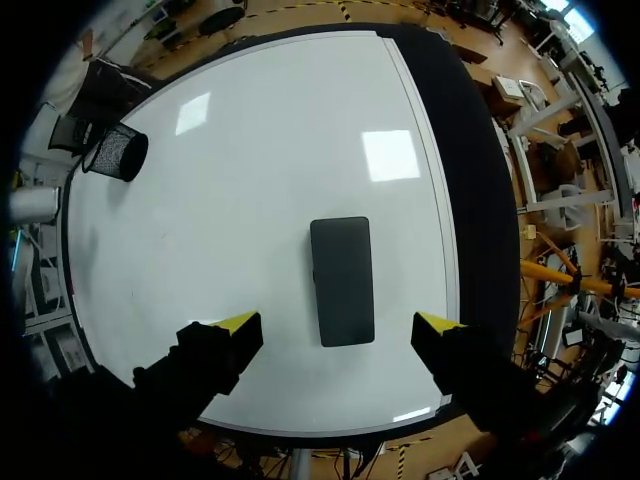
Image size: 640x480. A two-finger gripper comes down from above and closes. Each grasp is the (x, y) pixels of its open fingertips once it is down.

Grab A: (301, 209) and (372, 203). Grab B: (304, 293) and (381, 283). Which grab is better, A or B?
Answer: B

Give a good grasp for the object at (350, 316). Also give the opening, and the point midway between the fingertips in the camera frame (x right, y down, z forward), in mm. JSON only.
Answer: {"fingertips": [[305, 280], [379, 275]], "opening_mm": 70, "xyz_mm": [9, 36, 193]}

